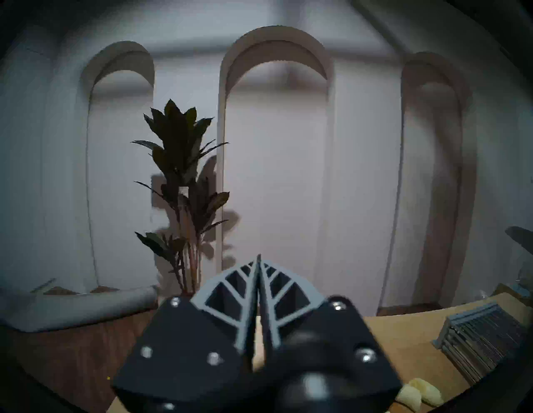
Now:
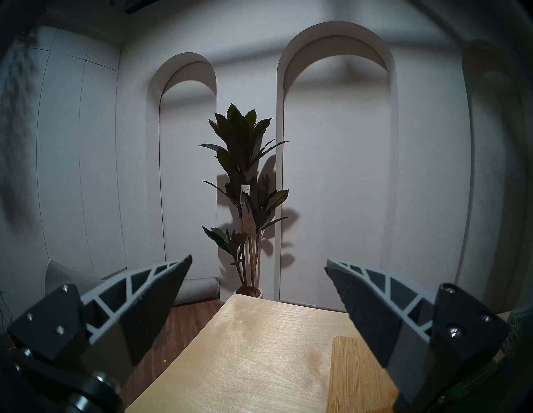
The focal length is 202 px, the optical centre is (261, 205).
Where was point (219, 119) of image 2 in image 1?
[155, 115]
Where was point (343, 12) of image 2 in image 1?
[289, 18]
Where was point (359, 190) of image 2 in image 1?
[296, 192]
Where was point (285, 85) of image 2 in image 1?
[227, 85]
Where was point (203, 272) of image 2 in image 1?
[138, 281]
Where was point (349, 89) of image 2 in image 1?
[289, 95]
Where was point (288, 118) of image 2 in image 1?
[229, 119]
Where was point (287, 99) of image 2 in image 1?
[229, 100]
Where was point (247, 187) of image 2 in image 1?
[186, 188]
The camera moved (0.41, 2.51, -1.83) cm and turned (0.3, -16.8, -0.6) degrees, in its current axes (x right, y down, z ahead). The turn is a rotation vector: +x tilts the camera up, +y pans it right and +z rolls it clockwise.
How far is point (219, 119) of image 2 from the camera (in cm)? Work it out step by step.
Match in image 1: (155, 115)
Lens distortion: too large to triangulate
Depth by eye ≈ 116.6 cm
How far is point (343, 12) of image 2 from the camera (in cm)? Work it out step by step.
Match in image 1: (289, 18)
Lens distortion: too large to triangulate
Depth by eye ≈ 115.6 cm
